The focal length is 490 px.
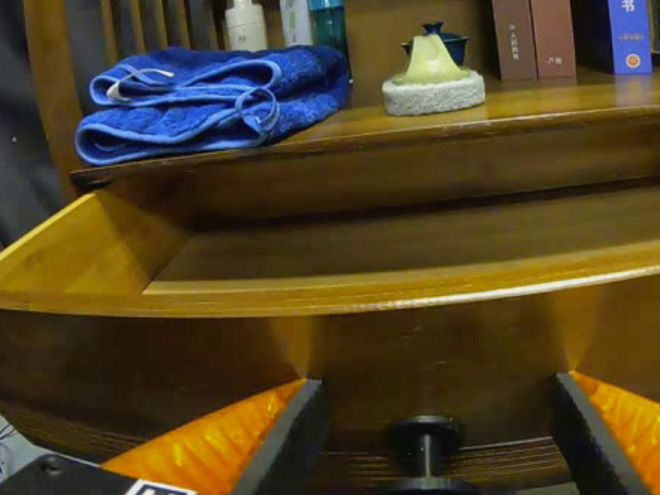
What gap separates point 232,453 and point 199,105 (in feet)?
0.87

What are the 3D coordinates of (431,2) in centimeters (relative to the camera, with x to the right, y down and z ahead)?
(11.4, -34.6, 52.4)

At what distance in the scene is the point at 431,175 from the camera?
0.43 metres

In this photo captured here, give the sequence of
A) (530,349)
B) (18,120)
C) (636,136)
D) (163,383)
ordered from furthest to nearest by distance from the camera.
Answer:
(18,120), (636,136), (163,383), (530,349)

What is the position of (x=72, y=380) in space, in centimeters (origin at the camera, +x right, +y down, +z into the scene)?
(-10.5, 6.3, 17.1)

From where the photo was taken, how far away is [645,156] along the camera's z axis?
1.236ft

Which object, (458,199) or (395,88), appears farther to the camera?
(458,199)

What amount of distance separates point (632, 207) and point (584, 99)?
0.440 feet

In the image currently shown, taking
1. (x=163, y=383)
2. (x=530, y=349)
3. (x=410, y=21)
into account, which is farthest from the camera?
(x=410, y=21)

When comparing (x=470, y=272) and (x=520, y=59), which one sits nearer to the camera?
(x=470, y=272)

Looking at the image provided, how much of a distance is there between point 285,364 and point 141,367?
5.4cm

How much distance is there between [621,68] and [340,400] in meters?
0.42

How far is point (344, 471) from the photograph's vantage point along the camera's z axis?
0.525ft

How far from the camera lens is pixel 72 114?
339 mm

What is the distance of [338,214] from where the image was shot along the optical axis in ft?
1.53

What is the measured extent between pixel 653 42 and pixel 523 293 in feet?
1.54

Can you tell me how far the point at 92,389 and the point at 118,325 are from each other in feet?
0.16

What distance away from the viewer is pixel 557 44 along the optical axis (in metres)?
0.38

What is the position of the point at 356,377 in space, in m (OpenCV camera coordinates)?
(0.006, 0.043, 0.138)

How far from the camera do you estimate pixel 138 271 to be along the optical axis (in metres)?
0.40

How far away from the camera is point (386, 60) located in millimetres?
576

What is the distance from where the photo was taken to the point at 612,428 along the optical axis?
9.5 cm

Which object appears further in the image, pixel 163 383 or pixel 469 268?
pixel 469 268
